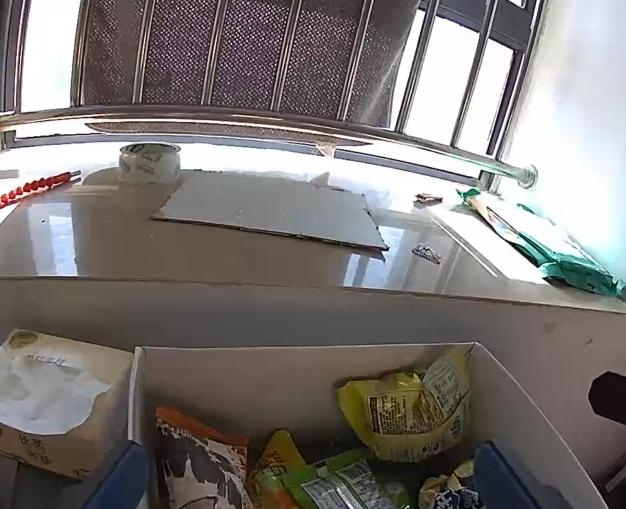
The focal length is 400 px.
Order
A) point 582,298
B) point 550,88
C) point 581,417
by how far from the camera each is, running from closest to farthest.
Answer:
1. point 582,298
2. point 581,417
3. point 550,88

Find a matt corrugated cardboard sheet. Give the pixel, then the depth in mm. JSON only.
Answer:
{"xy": [270, 213], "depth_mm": 498}

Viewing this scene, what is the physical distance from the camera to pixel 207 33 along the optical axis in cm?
61.8

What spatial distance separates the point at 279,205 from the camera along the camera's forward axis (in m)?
0.528

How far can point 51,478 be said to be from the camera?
238mm

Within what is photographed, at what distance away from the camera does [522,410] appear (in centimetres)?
27.4

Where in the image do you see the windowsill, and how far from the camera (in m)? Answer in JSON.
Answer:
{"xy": [115, 249], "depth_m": 0.362}

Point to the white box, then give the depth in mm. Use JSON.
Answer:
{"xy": [295, 371], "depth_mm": 284}

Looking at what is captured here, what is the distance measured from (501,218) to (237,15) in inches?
23.50

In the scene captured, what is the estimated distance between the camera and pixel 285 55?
0.666 metres

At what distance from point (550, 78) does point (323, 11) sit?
22.26 inches

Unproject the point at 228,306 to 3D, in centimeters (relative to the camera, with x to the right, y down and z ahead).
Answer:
(-7.6, 4.5, 34.9)

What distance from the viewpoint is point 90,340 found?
1.071ft

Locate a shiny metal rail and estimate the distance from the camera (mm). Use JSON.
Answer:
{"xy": [205, 115], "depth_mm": 675}

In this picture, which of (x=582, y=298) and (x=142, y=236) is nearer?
(x=142, y=236)

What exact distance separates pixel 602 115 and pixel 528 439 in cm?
72.9

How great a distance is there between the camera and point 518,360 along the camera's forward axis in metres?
0.485

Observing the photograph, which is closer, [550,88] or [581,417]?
[581,417]

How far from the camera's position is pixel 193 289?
1.100 ft

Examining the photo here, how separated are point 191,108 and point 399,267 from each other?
48.0cm

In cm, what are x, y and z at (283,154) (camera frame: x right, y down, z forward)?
(-6.0, -21.0, 80.6)
